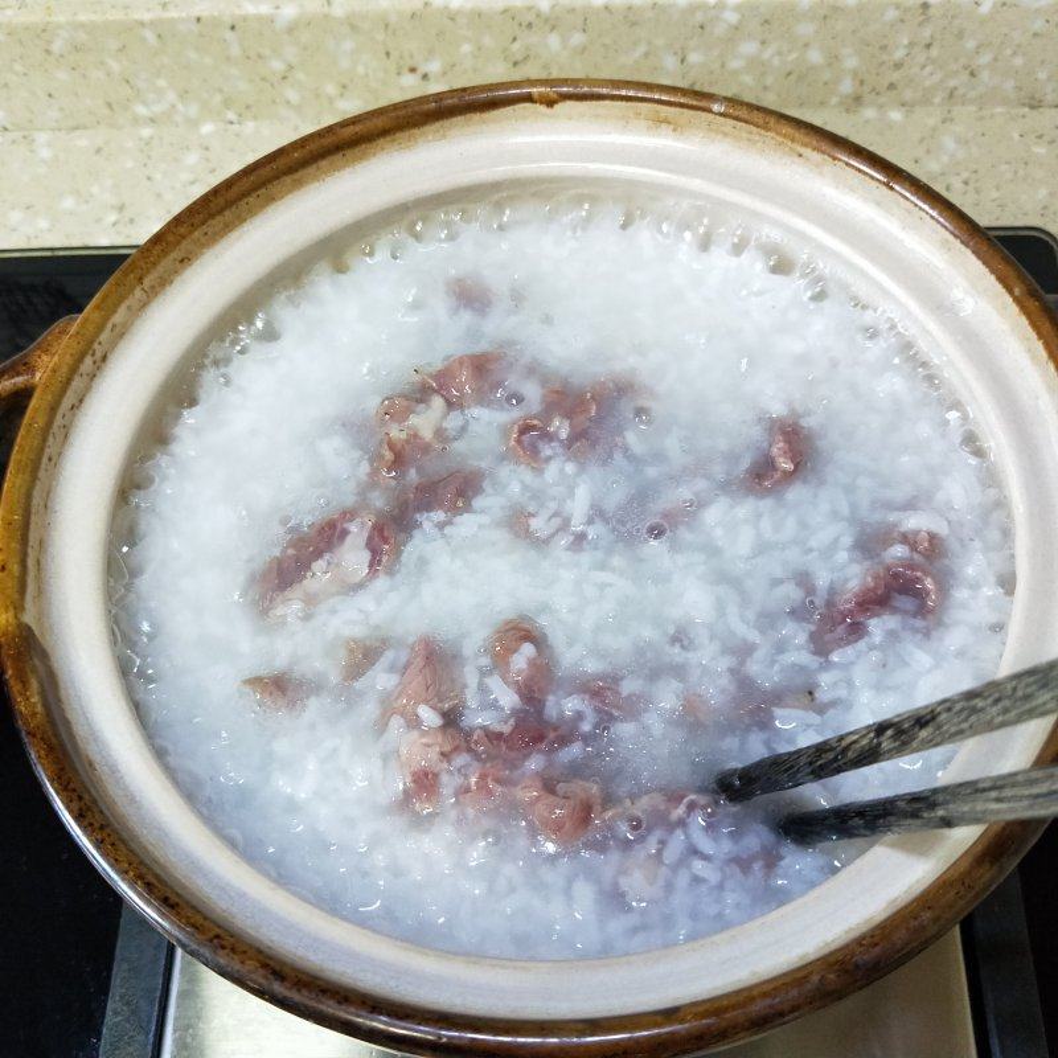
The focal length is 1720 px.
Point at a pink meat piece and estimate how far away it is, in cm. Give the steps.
Pixel: (327, 561)
Opposite edges: (258, 597), (392, 527)
Size in the image = √((392 - 258)² + (597 - 527)²) = 151 px
True size ≈ 3.4 cm
Distance = focal length × true size / size in the image = 1720 × 3.4 / 151 = 38.7 cm
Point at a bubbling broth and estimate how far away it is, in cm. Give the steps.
Pixel: (548, 574)
Opposite edges: (131, 673), (991, 468)
Size in the image = √((991 - 131)² + (673 - 468)²) = 884 px
True size ≈ 20.2 cm
Distance = focal length × true size / size in the image = 1720 × 20.2 / 884 = 39.3 cm
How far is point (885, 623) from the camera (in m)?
0.382
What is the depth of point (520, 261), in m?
0.433
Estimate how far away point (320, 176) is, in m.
0.408
